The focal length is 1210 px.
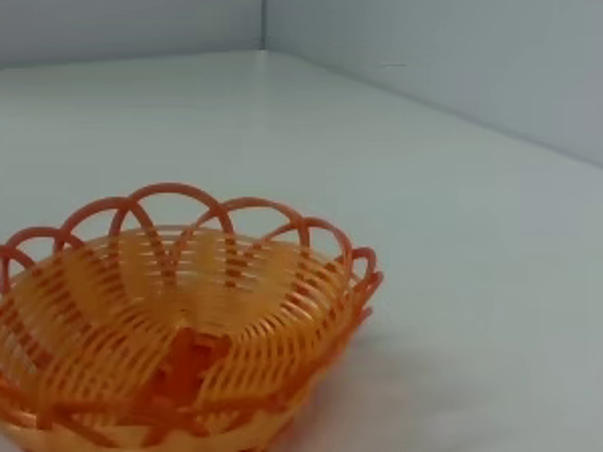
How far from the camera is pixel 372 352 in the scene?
43.8cm

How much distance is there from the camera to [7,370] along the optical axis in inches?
14.03

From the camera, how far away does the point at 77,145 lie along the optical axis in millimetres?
683

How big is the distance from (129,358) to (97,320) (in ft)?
0.061

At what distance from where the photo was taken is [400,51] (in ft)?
2.676

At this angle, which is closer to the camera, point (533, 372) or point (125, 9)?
point (533, 372)

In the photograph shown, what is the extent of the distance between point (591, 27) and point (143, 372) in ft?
1.255

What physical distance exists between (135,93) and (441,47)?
20.4 centimetres

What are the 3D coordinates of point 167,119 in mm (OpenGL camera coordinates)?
(-82, 66, -746)

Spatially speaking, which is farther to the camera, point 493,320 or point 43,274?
point 493,320

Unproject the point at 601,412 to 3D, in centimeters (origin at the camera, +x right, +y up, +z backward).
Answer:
(9.7, -6.1, -40.4)

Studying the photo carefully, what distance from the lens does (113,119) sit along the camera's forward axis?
741 millimetres

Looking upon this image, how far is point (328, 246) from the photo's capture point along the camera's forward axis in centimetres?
54.1

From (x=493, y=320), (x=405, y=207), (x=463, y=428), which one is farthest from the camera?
(x=405, y=207)

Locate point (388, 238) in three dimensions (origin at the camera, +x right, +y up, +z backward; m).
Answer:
(0.040, -0.005, -0.556)

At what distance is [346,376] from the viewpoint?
0.419m

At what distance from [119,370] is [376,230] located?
0.209m

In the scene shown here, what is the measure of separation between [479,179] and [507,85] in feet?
0.351

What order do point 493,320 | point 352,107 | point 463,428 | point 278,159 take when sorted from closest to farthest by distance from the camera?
point 463,428 → point 493,320 → point 278,159 → point 352,107

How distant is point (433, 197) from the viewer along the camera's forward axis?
615mm

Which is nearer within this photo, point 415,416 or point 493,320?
point 415,416

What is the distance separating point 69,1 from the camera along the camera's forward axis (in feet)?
2.881

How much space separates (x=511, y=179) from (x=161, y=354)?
0.308 meters
